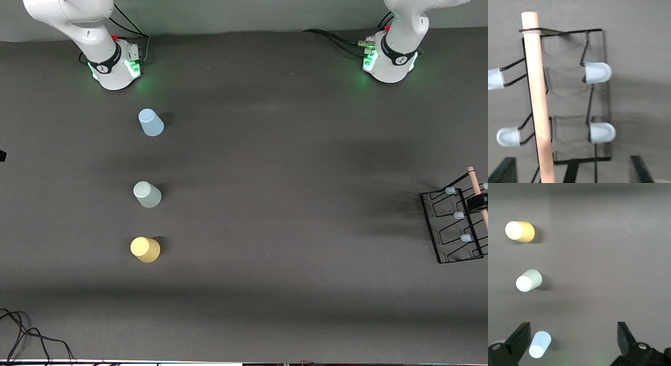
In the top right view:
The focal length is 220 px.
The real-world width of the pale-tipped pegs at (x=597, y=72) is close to 1.0 inches.
